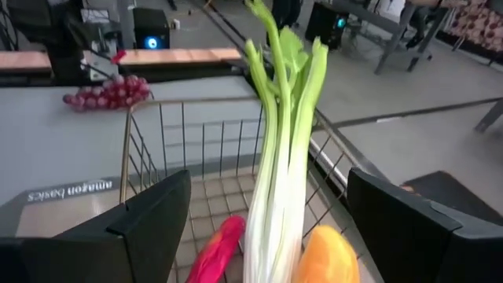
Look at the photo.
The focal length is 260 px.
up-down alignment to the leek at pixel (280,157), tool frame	62mm down
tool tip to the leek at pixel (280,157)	176mm
